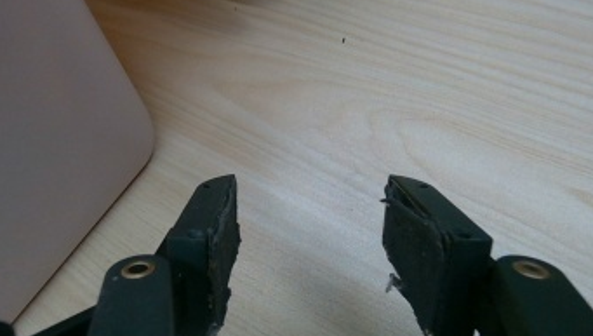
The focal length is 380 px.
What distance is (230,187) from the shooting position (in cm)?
9.5

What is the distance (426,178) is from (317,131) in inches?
1.95

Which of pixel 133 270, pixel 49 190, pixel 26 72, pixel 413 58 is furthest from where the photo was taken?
pixel 413 58

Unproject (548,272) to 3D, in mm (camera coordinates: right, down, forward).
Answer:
(44, 18, 67)

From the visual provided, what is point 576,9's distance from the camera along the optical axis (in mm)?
197

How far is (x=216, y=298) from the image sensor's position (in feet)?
0.244

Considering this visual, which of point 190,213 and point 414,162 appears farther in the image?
point 414,162

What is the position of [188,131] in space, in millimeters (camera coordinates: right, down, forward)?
(-49, -17, 172)

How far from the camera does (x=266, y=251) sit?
142mm

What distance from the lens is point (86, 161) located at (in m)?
0.129

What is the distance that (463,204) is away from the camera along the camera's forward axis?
0.484ft

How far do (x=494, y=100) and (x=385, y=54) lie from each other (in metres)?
0.054

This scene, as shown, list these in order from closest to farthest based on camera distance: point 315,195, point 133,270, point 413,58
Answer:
1. point 133,270
2. point 315,195
3. point 413,58

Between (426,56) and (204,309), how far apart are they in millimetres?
161

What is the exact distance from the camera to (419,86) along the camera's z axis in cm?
17.8

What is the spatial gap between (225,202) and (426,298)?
0.048 meters

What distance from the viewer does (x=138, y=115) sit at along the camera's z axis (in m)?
0.148

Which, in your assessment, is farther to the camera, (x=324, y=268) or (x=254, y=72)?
(x=254, y=72)

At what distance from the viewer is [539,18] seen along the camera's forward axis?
196 millimetres

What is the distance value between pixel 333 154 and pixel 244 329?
0.255ft

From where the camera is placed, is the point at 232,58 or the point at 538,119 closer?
the point at 538,119

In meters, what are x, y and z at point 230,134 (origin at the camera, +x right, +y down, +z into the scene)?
(-0.030, -0.015, 0.169)

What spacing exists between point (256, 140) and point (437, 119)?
3.13 inches
